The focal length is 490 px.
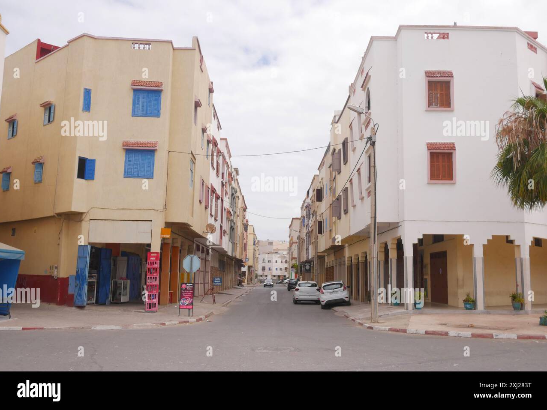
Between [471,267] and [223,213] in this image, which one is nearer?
[471,267]

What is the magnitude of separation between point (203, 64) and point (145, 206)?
10.2 m

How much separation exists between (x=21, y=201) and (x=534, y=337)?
962 inches

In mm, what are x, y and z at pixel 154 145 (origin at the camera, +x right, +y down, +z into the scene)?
(-5667, -2828, 23666)

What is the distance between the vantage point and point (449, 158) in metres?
22.8

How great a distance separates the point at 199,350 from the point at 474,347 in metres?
6.69

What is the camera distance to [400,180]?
899 inches

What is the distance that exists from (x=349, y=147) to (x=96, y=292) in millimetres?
17728

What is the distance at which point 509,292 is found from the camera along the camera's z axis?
961 inches

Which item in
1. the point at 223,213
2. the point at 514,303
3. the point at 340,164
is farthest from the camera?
the point at 223,213

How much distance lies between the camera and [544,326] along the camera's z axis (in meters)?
16.6

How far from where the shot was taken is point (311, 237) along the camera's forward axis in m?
64.6

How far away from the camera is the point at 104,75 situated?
79.0 ft

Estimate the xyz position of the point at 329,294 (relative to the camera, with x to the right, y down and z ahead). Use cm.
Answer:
(332, 539, 2960)

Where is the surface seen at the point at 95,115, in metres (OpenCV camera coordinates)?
(-8.57, -4.29, 23.81)

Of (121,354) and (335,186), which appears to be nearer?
(121,354)

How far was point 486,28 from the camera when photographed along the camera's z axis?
2290 cm

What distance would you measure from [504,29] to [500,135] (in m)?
9.10

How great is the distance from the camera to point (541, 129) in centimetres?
1565

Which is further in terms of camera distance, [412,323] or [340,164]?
[340,164]

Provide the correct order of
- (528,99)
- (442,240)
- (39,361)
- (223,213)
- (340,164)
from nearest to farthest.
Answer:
(39,361) < (528,99) < (442,240) < (340,164) < (223,213)

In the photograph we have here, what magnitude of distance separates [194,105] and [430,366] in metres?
19.9
